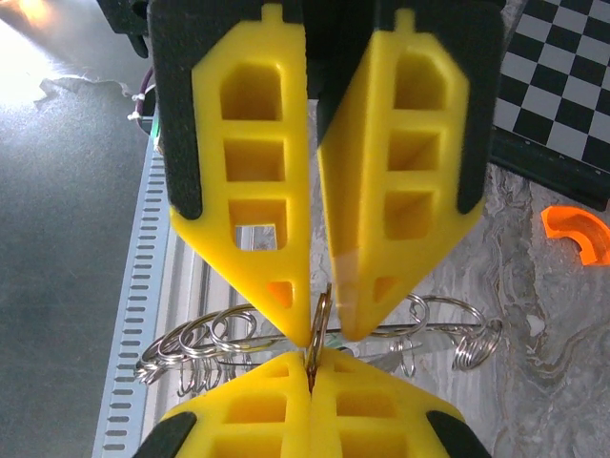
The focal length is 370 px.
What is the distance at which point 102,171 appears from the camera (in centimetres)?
42.8

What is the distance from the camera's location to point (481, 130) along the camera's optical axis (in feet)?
0.242

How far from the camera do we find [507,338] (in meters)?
0.371

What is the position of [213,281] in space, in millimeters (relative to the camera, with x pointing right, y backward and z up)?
(-96, -383, -54)

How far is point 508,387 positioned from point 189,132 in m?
0.397

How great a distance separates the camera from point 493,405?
0.347 m

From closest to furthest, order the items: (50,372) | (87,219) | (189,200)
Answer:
(189,200) → (50,372) → (87,219)

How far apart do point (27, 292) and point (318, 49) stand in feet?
1.335

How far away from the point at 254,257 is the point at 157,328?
13.18 inches

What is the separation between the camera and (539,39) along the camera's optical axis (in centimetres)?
47.7

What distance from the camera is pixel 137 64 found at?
1.599 ft

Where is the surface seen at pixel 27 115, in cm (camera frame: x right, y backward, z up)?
(-34.2, -45.1, 13.9)

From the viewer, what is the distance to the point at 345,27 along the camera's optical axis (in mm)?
91

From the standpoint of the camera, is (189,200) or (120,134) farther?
(120,134)

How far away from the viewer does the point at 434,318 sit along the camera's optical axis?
377mm

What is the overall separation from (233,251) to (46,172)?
0.459 meters

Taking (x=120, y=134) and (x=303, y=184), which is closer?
(x=303, y=184)
